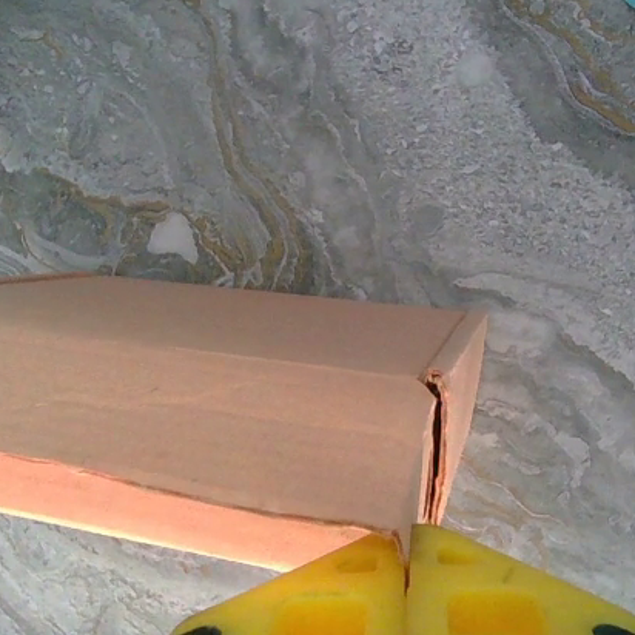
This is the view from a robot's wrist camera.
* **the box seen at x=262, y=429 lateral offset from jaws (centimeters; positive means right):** -2.4
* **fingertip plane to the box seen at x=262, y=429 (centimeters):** 1.6
